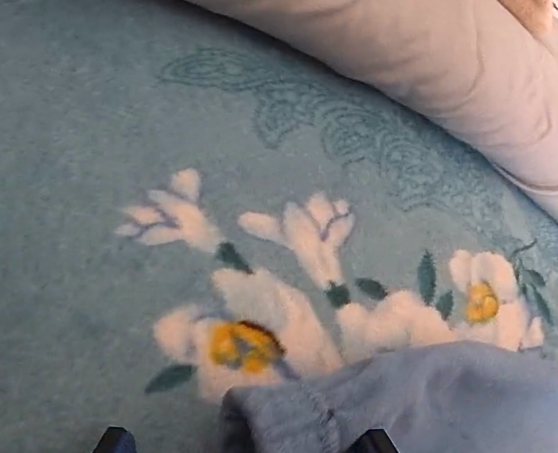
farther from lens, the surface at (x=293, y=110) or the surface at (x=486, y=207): the surface at (x=486, y=207)
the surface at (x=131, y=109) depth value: 0.137 m
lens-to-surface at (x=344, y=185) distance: 0.172 m
